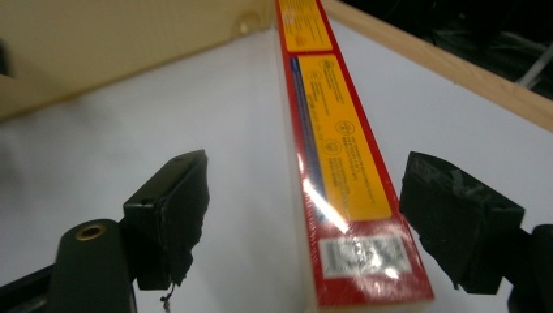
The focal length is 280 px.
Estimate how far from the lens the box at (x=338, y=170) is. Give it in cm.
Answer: It's 16.5cm away.
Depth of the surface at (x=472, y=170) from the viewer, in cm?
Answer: Roughly 24.1cm.
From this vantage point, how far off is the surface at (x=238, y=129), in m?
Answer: 0.260m, roughly.
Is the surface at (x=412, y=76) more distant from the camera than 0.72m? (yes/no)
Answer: No
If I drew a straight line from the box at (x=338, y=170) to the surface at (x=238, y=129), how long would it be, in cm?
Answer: That's roughly 12.3cm.
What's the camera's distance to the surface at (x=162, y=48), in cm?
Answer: About 30.4cm.
